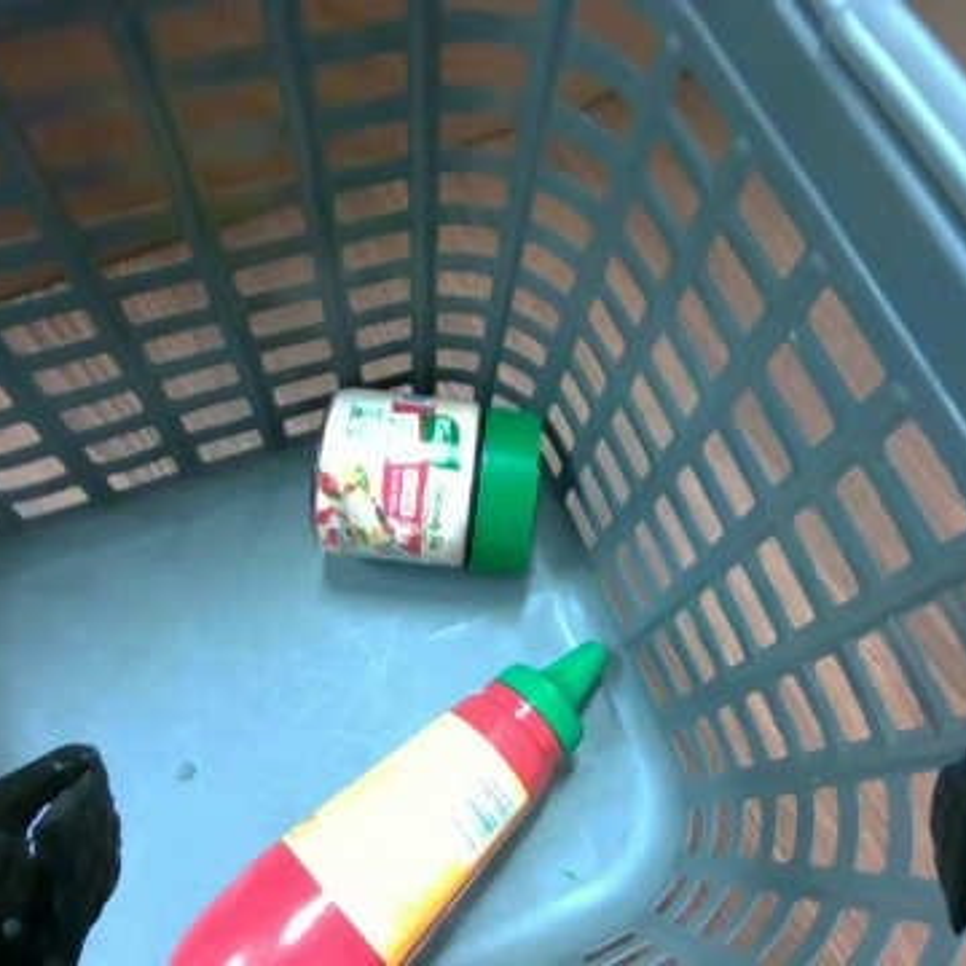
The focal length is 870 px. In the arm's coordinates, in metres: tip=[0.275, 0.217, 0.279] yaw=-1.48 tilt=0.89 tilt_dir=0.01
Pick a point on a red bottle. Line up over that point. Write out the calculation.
Red bottle: at (342, 897)
Going straight down, the gripper lands at: (461, 853)
Offset right in the picture ≈ -0.037 m
Offset up in the picture ≈ -0.014 m
Picture right, in the arm's axes = (cos(yaw), sin(yaw)) = (cos(-1.48), sin(-1.48)) = (0.091, -0.996)
Picture up, in the arm's axes = (-sin(yaw), cos(yaw)) = (0.996, 0.091)
Move = offset right × picture right + offset up × picture up = -0.037 × (0.091, -0.996) + (-0.014) × (0.996, 0.091) = (-0.017, 0.036) m
Goal = tip + move = (0.275, 0.217) + (-0.017, 0.036) = (0.258, 0.253) m
Length of the move = √((-0.017)² + 0.036²) = 0.040 m
Already lined up (within 0.02 m)? 0.040 ≥ 0.02, so no
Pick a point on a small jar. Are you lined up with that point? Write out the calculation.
Small jar: at (425, 487)
Going straight down, the gripper lands at: (461, 853)
Offset right in the picture ≈ -0.021 m
Offset up in the picture ≈ 0.125 m
Picture right, in the arm's axes = (cos(yaw), sin(yaw)) = (cos(-1.48), sin(-1.48)) = (0.091, -0.996)
Picture up, in the arm's axes = (-sin(yaw), cos(yaw)) = (0.996, 0.091)
Move = offset right × picture right + offset up × picture up = -0.021 × (0.091, -0.996) + 0.125 × (0.996, 0.091) = (0.123, 0.032) m
Goal = tip + move = (0.275, 0.217) + (0.123, 0.032) = (0.398, 0.249) m
Length of the move = √(0.123² + 0.032²) = 0.127 m
Lined up (within 0.02 m)? 0.127 ≥ 0.02, so no
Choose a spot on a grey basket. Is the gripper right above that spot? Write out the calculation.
Grey basket: at (478, 256)
Going straight down, the gripper lands at: (461, 853)
Offset right in the picture ≈ -0.006 m
Offset up in the picture ≈ 0.197 m
Picture right, in the arm's axes = (cos(yaw), sin(yaw)) = (cos(-1.48), sin(-1.48)) = (0.091, -0.996)
Picture up, in the arm's axes = (-sin(yaw), cos(yaw)) = (0.996, 0.091)
Move = offset right × picture right + offset up × picture up = -0.006 × (0.091, -0.996) + 0.197 × (0.996, 0.091) = (0.196, 0.024) m
Goal = tip + move = (0.275, 0.217) + (0.196, 0.024) = (0.471, 0.241) m
Length of the move = √(0.196² + 0.024²) = 0.197 m
Lined up (within 0.02 m)? 0.197 ≥ 0.02, so no
